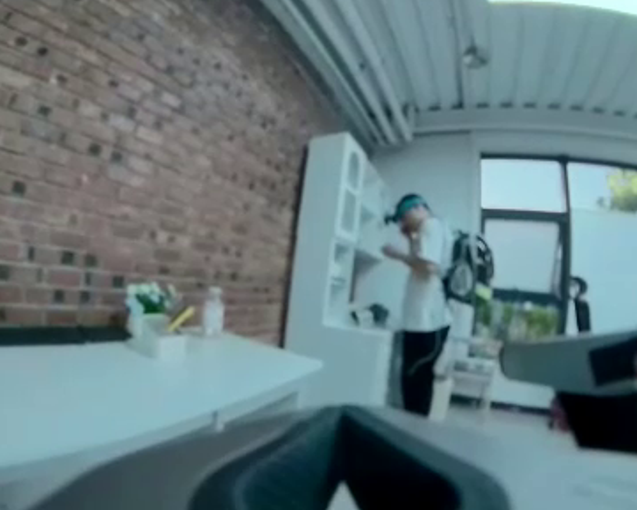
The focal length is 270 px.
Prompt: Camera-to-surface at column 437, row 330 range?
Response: 1.25 meters

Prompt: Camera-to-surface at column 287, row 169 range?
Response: 1.58 meters

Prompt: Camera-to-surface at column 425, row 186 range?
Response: 2.50 meters

